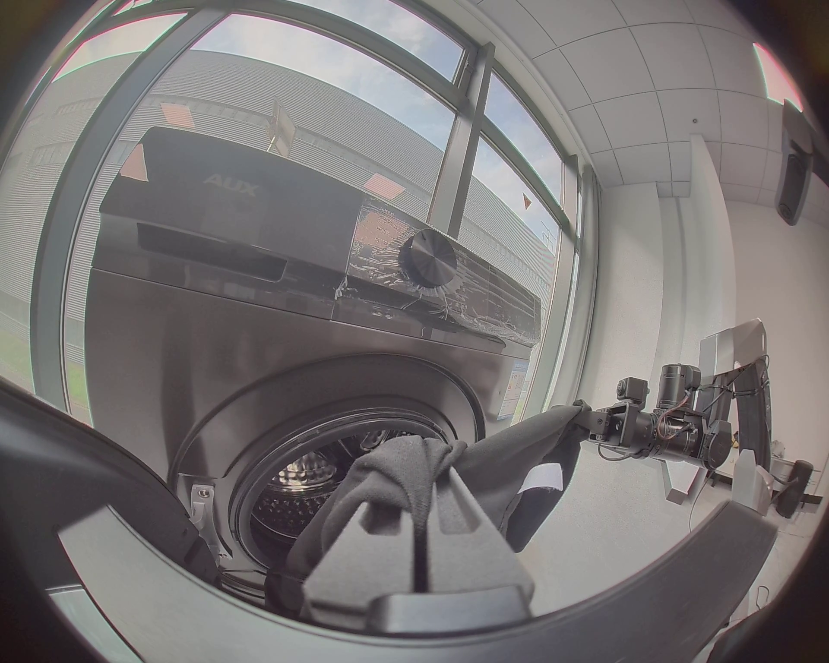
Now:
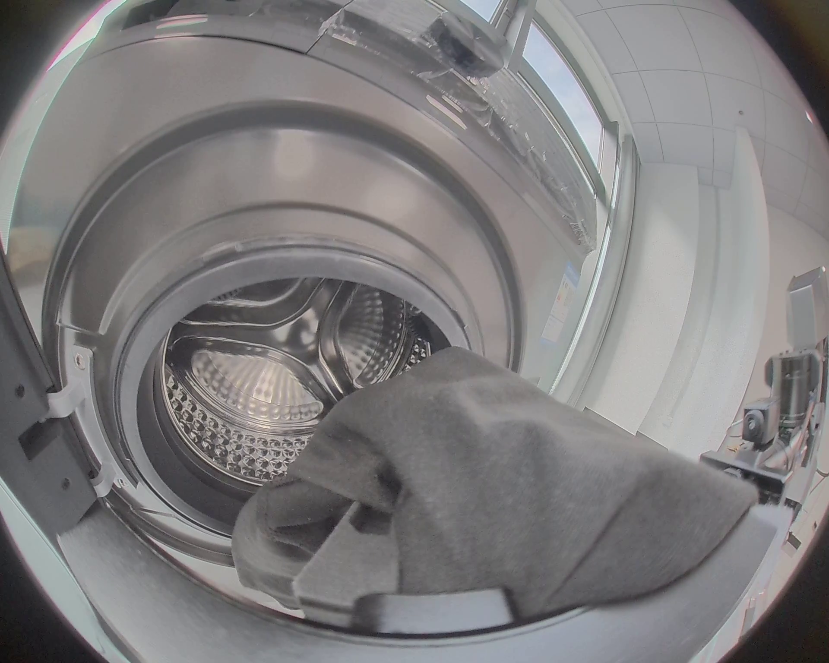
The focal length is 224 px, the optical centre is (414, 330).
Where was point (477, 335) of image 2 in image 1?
[448, 431]
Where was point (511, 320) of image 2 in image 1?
[471, 416]
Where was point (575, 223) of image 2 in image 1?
[518, 336]
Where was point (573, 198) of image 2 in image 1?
[515, 320]
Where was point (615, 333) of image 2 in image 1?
[594, 356]
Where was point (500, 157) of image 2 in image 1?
[454, 331]
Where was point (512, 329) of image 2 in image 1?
[473, 420]
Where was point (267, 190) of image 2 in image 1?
[321, 398]
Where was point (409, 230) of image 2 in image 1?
[400, 394]
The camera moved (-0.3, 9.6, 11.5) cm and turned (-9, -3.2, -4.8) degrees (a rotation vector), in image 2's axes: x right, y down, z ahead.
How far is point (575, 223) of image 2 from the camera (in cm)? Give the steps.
Same point in image 1: (518, 336)
Lens distortion: too large to triangulate
Depth ≈ 20.8 cm
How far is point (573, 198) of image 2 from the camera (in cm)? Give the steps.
Same point in image 1: (515, 320)
Lens distortion: too large to triangulate
Depth ≈ 19.4 cm
